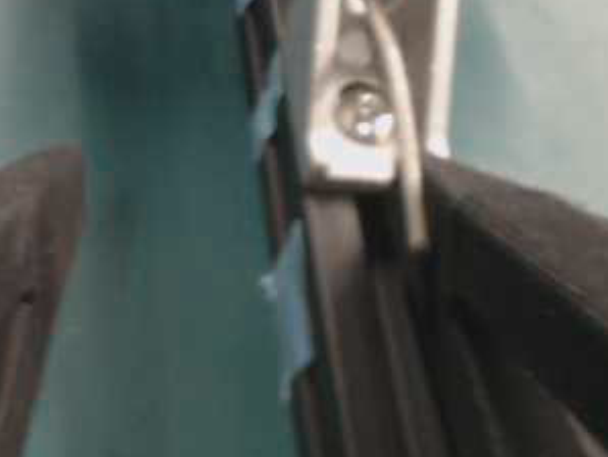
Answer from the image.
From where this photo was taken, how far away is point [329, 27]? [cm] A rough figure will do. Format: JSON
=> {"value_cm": 17}
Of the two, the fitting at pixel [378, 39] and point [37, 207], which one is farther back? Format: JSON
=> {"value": "fitting at pixel [378, 39]"}
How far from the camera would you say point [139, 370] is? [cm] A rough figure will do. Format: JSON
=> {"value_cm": 19}
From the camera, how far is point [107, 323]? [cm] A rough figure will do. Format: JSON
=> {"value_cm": 19}
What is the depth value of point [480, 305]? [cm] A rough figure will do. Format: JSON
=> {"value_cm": 14}
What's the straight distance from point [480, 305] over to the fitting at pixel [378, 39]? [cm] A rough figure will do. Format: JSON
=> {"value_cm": 5}
